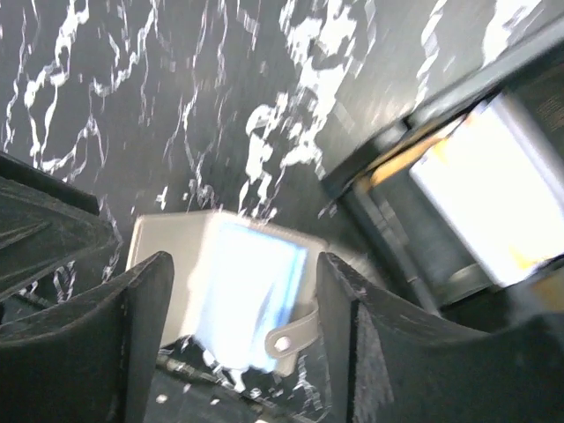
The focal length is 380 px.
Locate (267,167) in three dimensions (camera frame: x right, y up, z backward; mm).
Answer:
(-11, 31, -274)

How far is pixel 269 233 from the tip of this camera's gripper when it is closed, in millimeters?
129

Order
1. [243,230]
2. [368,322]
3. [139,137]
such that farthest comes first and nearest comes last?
[139,137]
[243,230]
[368,322]

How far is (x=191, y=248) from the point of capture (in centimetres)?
29.4

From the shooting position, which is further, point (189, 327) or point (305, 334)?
point (189, 327)

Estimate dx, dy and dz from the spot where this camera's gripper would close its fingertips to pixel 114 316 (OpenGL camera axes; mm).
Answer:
(-25, -6, 59)

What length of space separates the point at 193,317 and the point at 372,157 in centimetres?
19.7

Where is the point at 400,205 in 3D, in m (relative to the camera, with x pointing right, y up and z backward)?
(0.075, 0.004, -0.246)

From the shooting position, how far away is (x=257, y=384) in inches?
11.57

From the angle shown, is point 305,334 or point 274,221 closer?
point 305,334

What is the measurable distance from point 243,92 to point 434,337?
0.785 feet

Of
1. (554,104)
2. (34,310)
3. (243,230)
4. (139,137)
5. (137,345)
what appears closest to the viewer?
(137,345)

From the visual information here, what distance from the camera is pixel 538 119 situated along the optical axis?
207 mm

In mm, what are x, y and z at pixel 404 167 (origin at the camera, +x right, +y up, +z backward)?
(75, 27, -237)

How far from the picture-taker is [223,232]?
281 millimetres

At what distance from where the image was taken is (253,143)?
0.275 metres

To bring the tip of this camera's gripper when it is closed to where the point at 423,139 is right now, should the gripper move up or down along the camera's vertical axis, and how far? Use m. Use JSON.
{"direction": "up", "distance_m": 0.061}

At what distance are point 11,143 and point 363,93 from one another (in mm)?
315

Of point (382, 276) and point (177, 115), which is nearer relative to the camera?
point (382, 276)

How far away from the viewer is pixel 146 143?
0.298 meters

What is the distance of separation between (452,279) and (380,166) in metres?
0.084

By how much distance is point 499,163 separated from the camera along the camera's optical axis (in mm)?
215

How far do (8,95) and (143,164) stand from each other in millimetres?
156

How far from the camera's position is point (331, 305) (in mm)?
124

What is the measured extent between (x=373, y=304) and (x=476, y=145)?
0.540 ft

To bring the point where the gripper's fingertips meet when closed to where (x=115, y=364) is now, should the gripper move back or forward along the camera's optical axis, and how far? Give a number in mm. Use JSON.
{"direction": "back", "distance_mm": 59}

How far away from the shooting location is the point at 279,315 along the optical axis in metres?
0.269
